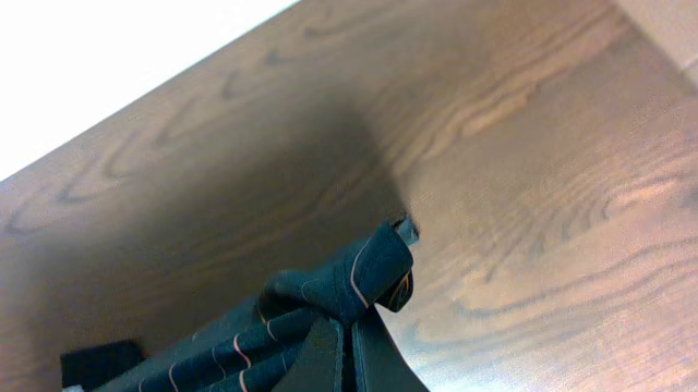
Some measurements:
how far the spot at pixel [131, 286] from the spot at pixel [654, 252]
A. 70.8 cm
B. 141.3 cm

A

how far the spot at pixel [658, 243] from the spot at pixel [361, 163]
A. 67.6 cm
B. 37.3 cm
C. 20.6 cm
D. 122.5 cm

B

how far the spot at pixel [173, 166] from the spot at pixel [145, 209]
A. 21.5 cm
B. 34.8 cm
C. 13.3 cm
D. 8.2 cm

D

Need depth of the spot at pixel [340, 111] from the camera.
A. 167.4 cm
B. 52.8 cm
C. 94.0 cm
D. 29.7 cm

B

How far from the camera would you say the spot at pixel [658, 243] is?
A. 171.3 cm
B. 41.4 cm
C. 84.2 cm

B

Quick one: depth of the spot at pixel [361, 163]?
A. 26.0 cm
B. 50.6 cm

B

